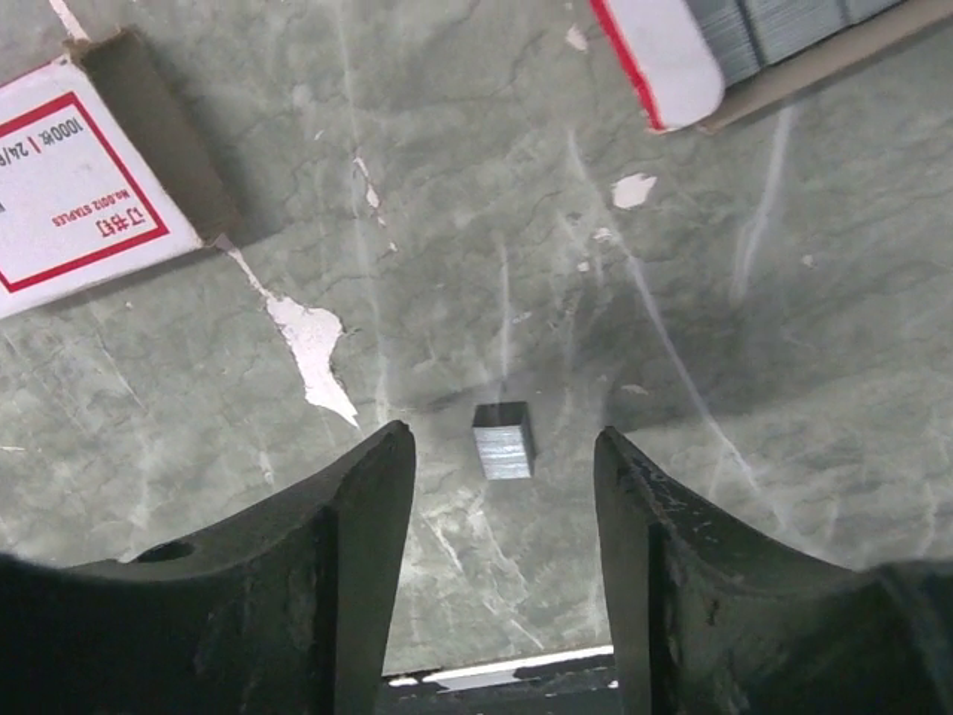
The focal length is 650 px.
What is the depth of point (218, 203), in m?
0.127
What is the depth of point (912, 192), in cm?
11.9
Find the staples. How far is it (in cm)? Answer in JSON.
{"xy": [504, 443], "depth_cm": 15.4}
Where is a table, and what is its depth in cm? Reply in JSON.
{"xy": [867, 373], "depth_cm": 14.0}
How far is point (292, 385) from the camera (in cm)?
15.8
